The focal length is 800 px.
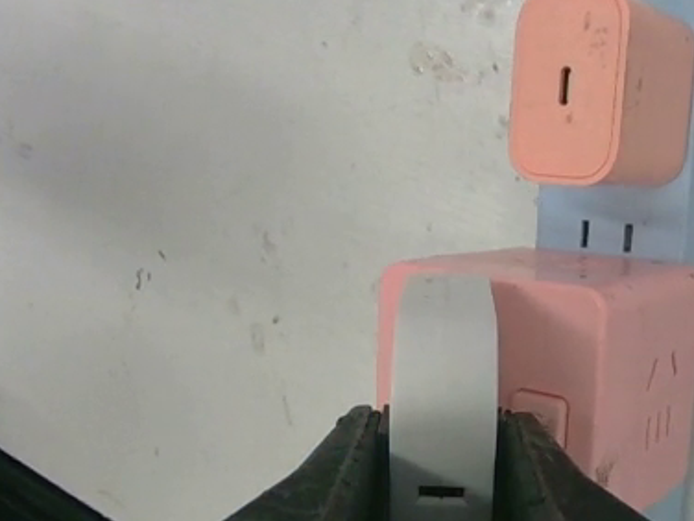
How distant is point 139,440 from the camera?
0.353m

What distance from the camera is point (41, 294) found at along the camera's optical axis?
0.377 metres

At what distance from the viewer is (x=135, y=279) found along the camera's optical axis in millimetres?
348

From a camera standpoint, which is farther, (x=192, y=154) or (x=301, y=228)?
(x=192, y=154)

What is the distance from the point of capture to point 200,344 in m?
0.333

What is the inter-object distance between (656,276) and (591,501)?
9.9cm

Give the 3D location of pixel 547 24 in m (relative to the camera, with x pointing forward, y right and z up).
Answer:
(0.176, 0.044, 0.052)

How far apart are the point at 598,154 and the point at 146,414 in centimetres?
24.3

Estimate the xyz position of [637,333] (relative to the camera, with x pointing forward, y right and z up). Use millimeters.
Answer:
(165, 62, -16)

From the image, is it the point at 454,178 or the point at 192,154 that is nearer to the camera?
the point at 454,178

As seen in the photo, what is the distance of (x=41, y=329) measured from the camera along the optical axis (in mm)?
379

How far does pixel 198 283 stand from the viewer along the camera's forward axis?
33.2cm

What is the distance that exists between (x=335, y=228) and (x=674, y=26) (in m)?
0.148

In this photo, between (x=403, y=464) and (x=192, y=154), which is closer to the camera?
(x=403, y=464)

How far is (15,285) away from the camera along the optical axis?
0.385 metres

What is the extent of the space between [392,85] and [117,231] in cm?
13.9

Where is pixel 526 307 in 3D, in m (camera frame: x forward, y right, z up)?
(0.161, 0.037, -0.010)

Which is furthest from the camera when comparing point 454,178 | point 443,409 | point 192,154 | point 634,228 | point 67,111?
point 67,111

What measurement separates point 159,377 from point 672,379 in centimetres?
22.3

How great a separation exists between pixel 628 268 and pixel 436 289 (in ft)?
0.246

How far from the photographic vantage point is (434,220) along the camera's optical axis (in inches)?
10.95

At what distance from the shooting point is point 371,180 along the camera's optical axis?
29.0 centimetres

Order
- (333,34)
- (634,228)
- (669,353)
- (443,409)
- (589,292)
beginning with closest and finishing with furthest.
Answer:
(443,409)
(589,292)
(669,353)
(634,228)
(333,34)
